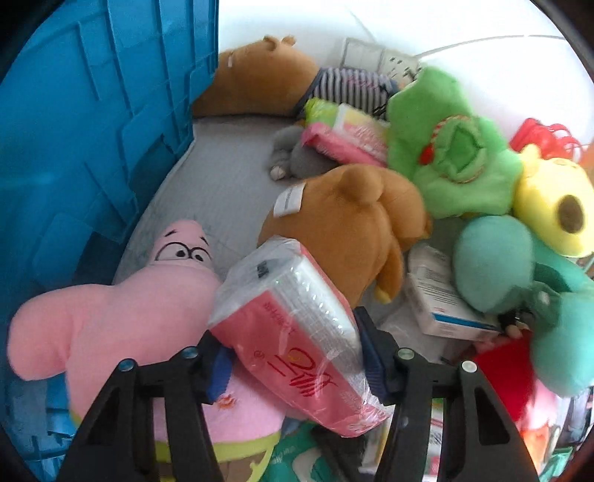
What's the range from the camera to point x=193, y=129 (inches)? Roughly 14.0 inches
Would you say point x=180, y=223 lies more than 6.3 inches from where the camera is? Yes
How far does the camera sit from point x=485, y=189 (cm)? Roughly 19.8 centimeters
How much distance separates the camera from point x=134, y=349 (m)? Roughly 0.075 meters
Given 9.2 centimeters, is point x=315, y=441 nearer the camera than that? No
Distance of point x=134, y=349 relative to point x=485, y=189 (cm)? Roughly 34.5 centimeters
